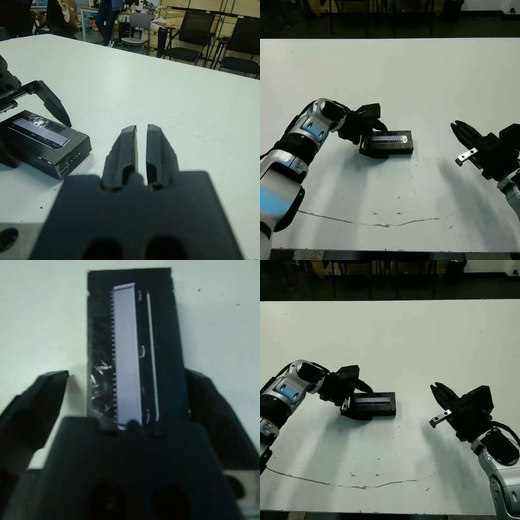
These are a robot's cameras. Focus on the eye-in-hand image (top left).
**Before the grasp: does the box seen at x=63, y=154 fit within a 0.1 ft grip aperture?**
nope

**camera to the person seen at x=110, y=9 distance pls
A rough figure will do. Reply in plain English.**
The person seen at x=110, y=9 lies at roughly 10 ft from the camera.

**Determine the distance from the person seen at x=110, y=9 to the box seen at x=63, y=154. A rough figure will do. Reply in plain English.**
Between the person seen at x=110, y=9 and the box seen at x=63, y=154, the distance is 13 ft.

